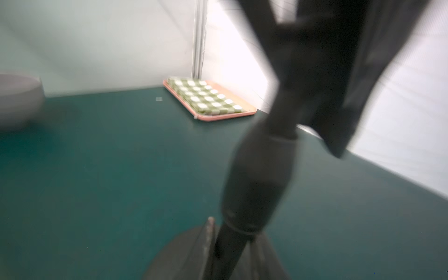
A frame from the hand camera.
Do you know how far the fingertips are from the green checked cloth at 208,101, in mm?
442
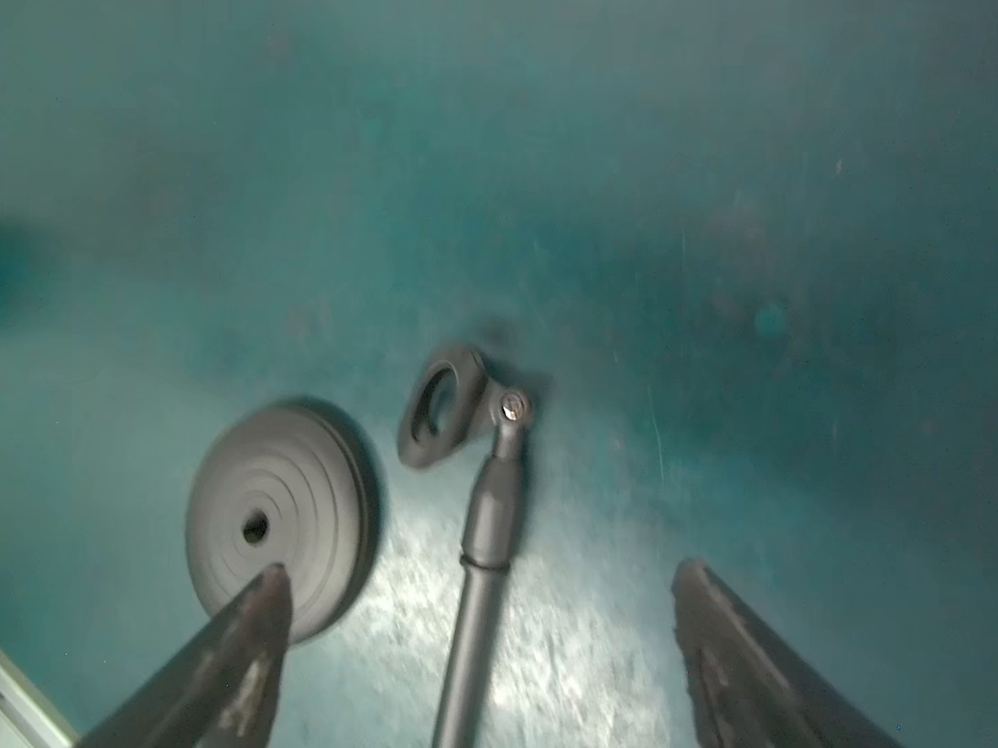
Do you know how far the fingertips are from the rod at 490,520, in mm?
119
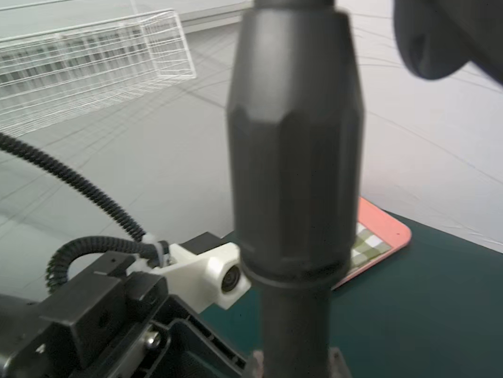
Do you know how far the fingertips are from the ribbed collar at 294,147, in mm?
71
